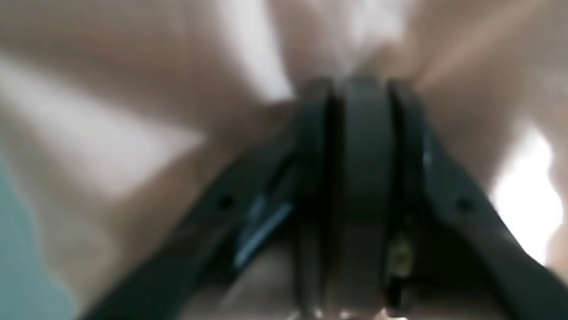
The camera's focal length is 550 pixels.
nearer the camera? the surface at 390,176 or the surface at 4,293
surface at 390,176
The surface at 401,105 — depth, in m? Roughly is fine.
0.10
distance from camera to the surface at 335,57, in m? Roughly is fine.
0.12
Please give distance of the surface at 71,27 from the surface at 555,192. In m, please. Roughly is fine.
0.11
